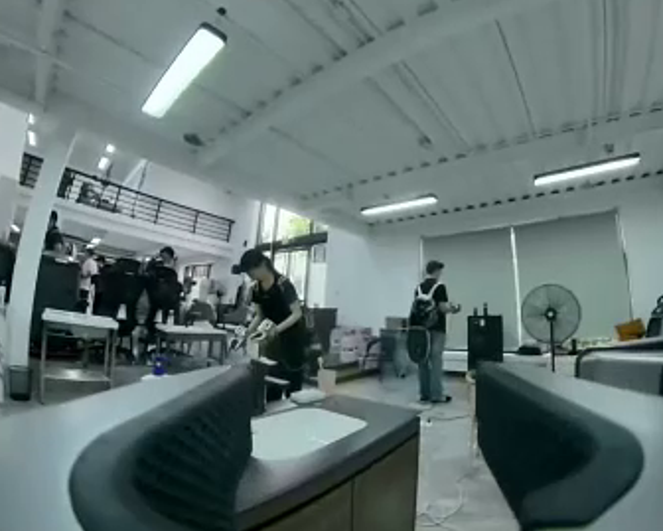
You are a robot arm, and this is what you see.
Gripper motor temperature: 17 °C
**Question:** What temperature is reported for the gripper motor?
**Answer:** The reported gripper motor temperature is 17 °C.

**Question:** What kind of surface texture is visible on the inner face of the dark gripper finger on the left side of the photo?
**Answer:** A ridged, grid-like texture

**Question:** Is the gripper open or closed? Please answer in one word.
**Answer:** Open

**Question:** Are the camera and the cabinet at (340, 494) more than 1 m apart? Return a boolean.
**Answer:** False

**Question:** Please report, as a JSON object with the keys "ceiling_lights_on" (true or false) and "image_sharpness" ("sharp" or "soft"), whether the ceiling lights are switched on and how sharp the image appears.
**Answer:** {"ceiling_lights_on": true, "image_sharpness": "soft"}

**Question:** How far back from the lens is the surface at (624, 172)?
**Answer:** 3.06 m.

